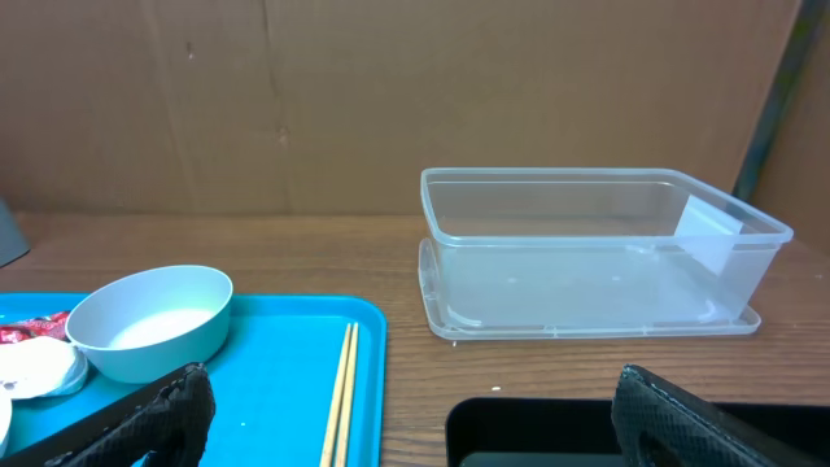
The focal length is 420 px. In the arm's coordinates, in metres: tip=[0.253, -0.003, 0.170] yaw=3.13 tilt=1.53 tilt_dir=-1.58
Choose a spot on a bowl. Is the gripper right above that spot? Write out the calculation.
Bowl: pixel (148, 324)
Where the gripper would land: below the image
Error right in the image ≈ -0.242 m
Error up in the image ≈ 0.236 m
Image right, in the arm's axes = (cos(yaw), sin(yaw)) = (cos(3.13), sin(3.13)) = (-1.000, 0.012)
Image up, in the arm's axes = (-sin(yaw), cos(yaw)) = (-0.012, -1.000)
Move = error right × image right + error up × image up = -0.242 × (-1.000, 0.012) + 0.236 × (-0.012, -1.000) = (0.239, -0.239) m
Target = tip + move = (0.253, -0.003) + (0.239, -0.239) = (0.492, -0.242) m
Length of the move = √(0.239² + (-0.239)²) = 0.338 m
Lined up (within 0.02 m)? 0.338 ≥ 0.02, so no
